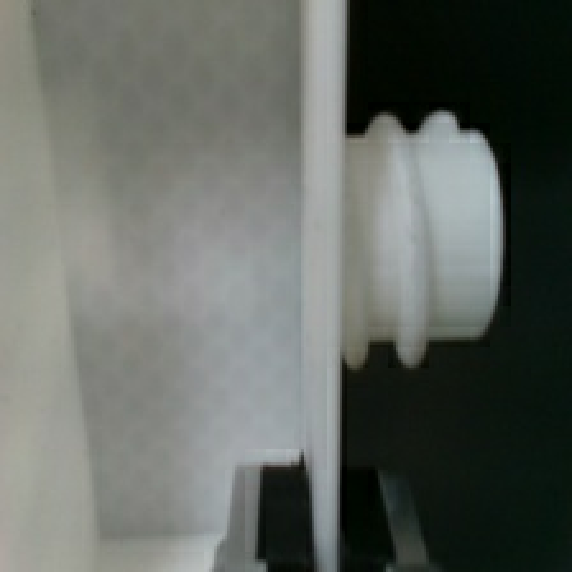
Operator: Please estimate how far the point at x=527, y=529 lies from the point at x=241, y=284. I need it in inches.
Robot: The 3D distance between the point at x=527, y=529 and the point at x=241, y=284 comes to 3.6 inches.
Operator: Please estimate how far the point at x=440, y=399 lies from the point at x=225, y=256. I need it in inches.
Robot: The 3D distance between the point at x=440, y=399 and the point at x=225, y=256 comes to 2.4 inches.
Operator: Please estimate how far the point at x=368, y=44 lies from the point at x=468, y=343. I need it in inches.
Robot: The 3D distance between the point at x=368, y=44 and the point at x=468, y=343 comes to 2.0 inches.
Operator: does the point at x=440, y=399 sit further than 1.9 inches away from the lens
Robot: yes
Operator: If I'm looking through this camera, how far away is the point at x=368, y=44 (inches)?
Robot: The camera sees the point at x=368, y=44 at a depth of 3.6 inches.
Operator: For this image, determine the depth of the point at x=527, y=529. I need it in inches.
Robot: Along the camera's viewing axis, the point at x=527, y=529 is 4.6 inches out.
Operator: Tell me the distance from the viewpoint to the point at x=225, y=256. I need it in inches.
Robot: The scene depth at the point at x=225, y=256 is 4.2 inches.
Operator: Give the depth of the point at x=468, y=343 relative to the camera. I need it in inches.
Robot: The camera is separated from the point at x=468, y=343 by 4.1 inches.
